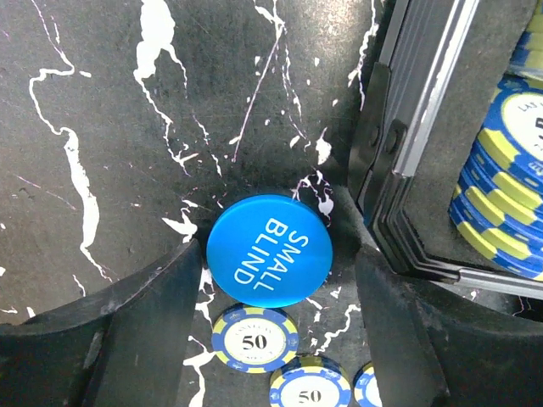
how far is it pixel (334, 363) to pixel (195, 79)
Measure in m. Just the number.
0.140
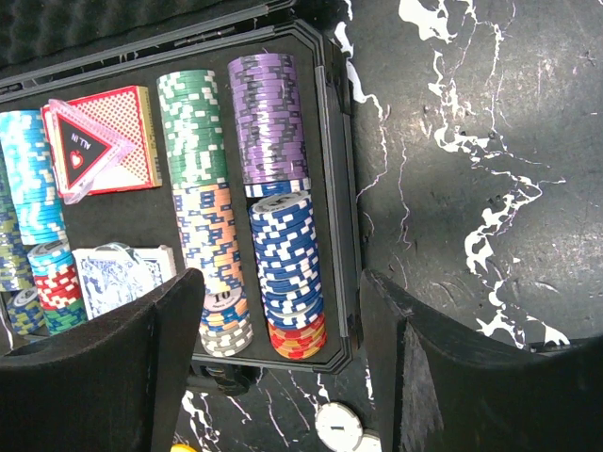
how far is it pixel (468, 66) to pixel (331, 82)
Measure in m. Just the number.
0.083
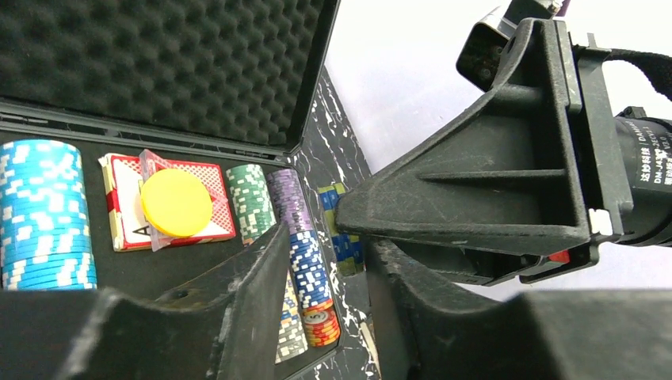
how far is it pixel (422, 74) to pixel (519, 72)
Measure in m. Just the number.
0.534
